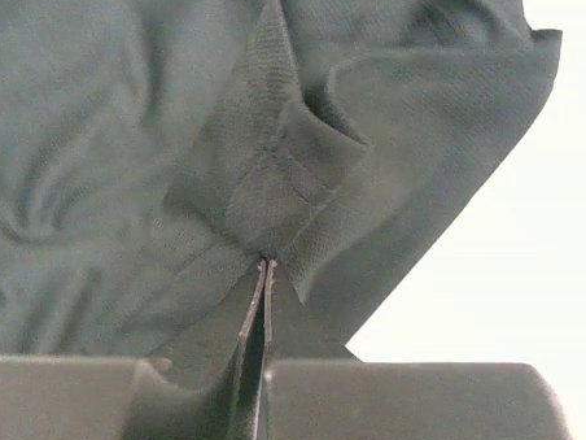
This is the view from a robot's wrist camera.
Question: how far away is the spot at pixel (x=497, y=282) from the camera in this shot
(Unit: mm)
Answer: It's roughly 214 mm from the lens.

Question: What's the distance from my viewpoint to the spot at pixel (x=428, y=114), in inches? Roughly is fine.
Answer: About 7 in.

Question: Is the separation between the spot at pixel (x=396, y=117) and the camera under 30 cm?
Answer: yes

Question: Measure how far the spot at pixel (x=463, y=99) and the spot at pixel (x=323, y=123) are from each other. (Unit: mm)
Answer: 49 mm

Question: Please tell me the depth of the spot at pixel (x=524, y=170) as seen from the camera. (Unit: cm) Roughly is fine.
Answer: 20 cm, roughly.

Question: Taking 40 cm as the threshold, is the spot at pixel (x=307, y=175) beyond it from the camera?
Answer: no

